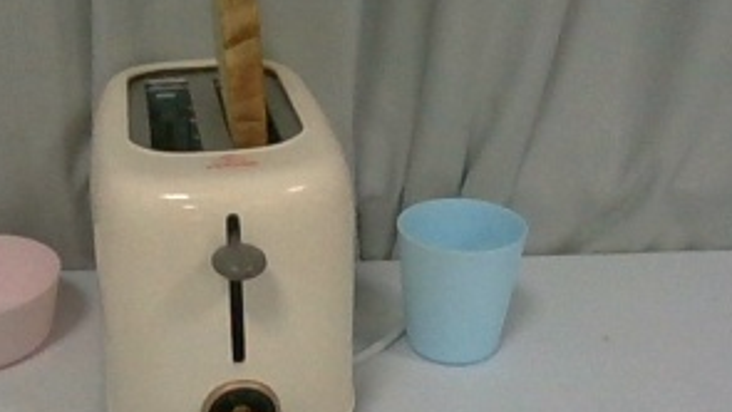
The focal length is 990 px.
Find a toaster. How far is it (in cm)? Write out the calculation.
Location: (227, 244)
Opposite edges: (97, 258), (352, 249)
Apparent size = sqrt((352 - 97)^2 + (258 - 249)^2) = 255 px
Real size: about 12.5 cm
Depth = focal length * real size / apparent size = 990 * 12.5 / 255 = 48.5 cm
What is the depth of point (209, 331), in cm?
47.5
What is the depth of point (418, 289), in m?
0.592
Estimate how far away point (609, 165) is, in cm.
67.5
